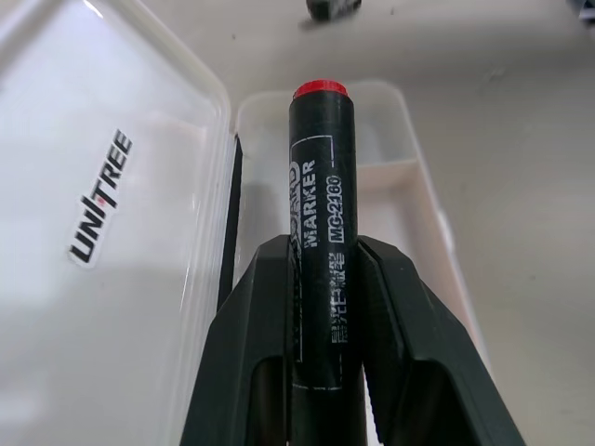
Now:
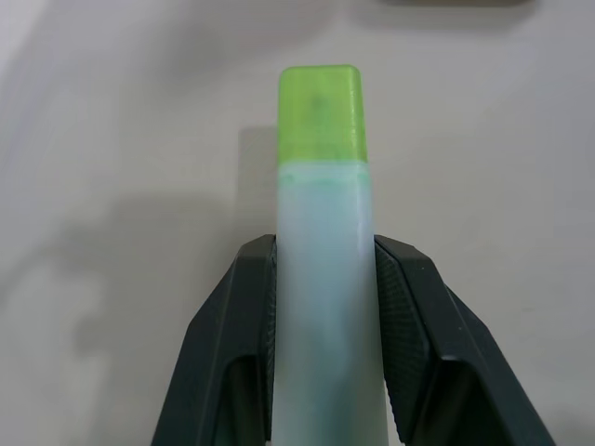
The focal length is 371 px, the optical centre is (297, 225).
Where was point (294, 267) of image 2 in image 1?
moved
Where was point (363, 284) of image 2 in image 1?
moved
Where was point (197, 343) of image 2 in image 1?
on the gripper
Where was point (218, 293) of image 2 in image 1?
on the gripper
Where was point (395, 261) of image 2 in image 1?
on the gripper
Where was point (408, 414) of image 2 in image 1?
on the gripper
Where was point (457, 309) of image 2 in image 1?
on the gripper
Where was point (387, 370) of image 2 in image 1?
on the gripper
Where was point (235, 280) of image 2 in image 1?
on the gripper
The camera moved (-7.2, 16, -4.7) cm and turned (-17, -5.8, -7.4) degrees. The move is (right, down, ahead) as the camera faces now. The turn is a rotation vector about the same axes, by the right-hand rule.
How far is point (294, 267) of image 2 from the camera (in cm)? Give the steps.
Match in image 1: it moved, so can't triangulate
Depth ≈ 8.5 cm
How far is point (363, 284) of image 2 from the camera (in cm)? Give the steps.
Match in image 1: it moved, so can't triangulate
Depth ≈ 8.3 cm
